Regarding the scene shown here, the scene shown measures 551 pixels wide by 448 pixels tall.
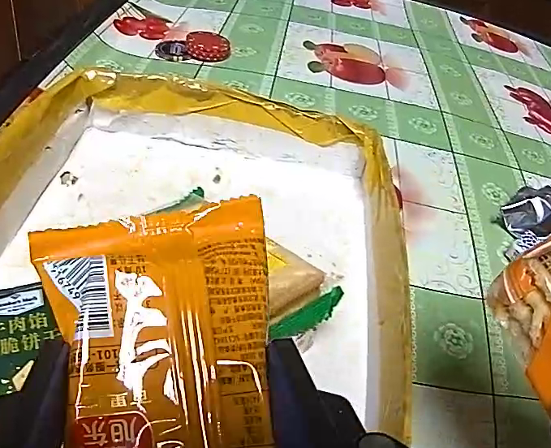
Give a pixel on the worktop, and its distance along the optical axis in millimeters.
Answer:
(434, 71), 456 millimeters

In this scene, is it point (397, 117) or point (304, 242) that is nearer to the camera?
point (304, 242)

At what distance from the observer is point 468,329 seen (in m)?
0.239

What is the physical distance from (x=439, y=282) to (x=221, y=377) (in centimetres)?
18.0

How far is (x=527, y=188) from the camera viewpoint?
31.2 cm

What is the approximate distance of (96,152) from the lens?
0.919 ft

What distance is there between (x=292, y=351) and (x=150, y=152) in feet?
0.675

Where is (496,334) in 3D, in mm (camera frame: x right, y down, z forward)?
(117, 56, 238)

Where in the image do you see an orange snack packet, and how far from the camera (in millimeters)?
(162, 371), 105 millimeters

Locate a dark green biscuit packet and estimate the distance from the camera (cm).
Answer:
(3, 330), 15.2 cm

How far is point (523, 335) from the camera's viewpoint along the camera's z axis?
11.9cm

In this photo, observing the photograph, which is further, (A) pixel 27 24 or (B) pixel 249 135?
(A) pixel 27 24

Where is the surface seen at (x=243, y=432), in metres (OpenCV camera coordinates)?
(-0.006, 0.047, 0.107)

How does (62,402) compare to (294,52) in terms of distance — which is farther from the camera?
(294,52)

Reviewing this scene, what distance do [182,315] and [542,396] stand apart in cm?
9.6

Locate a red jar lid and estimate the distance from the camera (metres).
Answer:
(205,46), 0.399 metres

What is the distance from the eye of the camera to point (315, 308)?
0.630 ft

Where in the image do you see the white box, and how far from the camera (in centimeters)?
(273, 177), 29.3 centimeters

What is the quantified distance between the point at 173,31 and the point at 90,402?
0.406 m

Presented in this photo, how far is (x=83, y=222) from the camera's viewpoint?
24.1cm

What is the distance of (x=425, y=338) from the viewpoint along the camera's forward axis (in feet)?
0.757

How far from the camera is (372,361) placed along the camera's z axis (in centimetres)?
20.8
